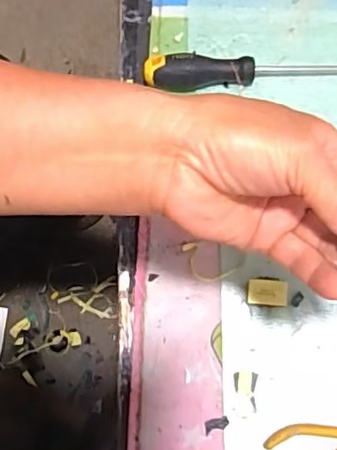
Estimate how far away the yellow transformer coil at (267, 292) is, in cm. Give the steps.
Edge pixels: (246, 292), (288, 292)
Real span ≈ 3.4 cm
Span in the image = 288 - 246 = 42 px
Focal length ≈ 560 px
Distance from the camera = focal length * real span / span in the image = 560 * 3.4 / 42 = 45.3 cm
